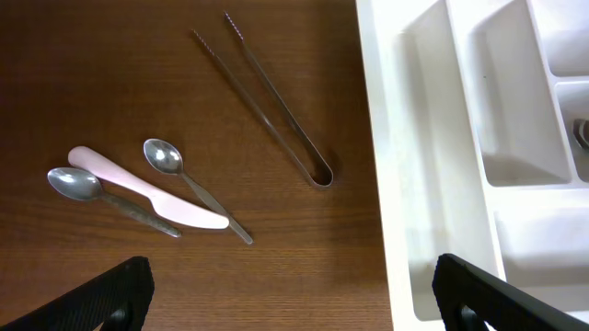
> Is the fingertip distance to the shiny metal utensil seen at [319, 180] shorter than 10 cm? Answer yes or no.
no
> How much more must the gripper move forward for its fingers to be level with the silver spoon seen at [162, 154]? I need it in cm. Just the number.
18.7
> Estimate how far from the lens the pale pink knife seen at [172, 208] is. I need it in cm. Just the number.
28.7
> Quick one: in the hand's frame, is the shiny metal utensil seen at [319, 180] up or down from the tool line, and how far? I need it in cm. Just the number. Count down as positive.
7.2
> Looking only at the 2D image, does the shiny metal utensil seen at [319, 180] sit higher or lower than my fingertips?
higher
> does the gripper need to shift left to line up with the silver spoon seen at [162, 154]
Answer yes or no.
yes
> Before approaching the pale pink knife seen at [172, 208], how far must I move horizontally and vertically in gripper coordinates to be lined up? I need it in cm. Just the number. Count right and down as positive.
[-11.8, 9.0]
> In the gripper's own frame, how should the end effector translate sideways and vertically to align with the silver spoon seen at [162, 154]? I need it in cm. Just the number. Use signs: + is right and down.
[-12.6, 4.2]
